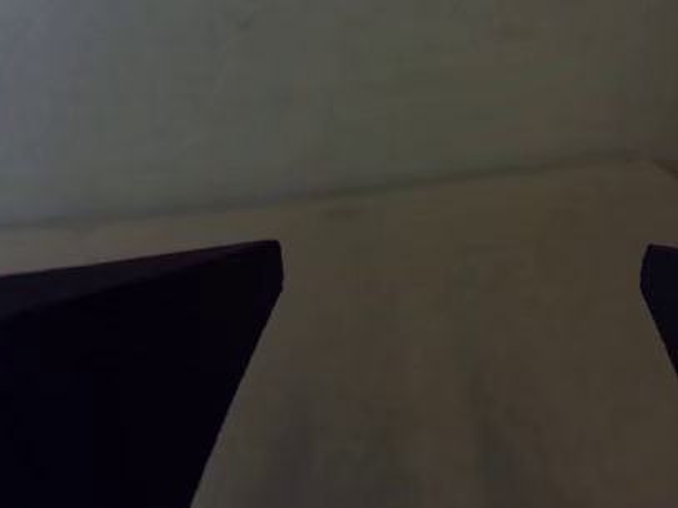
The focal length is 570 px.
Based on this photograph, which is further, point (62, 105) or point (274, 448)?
point (62, 105)

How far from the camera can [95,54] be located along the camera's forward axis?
556 millimetres

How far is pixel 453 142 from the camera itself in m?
0.553

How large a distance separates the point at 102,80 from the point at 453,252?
0.414 meters

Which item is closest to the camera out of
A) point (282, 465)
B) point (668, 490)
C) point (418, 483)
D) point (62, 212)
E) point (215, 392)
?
point (215, 392)

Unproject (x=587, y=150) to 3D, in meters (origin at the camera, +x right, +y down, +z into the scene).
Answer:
(0.254, -0.101, 0.543)

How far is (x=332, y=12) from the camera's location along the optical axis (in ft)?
1.676

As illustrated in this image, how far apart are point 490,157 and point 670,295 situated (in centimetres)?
48.8

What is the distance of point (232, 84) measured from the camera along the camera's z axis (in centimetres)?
55.3

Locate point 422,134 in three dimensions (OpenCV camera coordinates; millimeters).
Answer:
(82, -118, 553)

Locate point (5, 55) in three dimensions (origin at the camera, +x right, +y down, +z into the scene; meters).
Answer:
(-0.407, -0.198, 0.569)

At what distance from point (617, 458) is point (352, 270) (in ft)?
0.813

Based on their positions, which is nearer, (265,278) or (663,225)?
(265,278)

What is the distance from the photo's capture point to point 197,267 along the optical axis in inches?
3.40

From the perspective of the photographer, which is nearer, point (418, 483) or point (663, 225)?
point (418, 483)

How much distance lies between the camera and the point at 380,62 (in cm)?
52.7

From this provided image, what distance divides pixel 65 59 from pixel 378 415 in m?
0.510

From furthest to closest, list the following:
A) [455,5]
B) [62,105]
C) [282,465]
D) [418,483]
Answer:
1. [62,105]
2. [455,5]
3. [282,465]
4. [418,483]

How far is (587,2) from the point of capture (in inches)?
18.82

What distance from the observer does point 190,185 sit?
0.605 meters

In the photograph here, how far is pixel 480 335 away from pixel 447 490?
11.7 cm

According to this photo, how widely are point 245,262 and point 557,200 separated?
423 millimetres

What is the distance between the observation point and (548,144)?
544mm
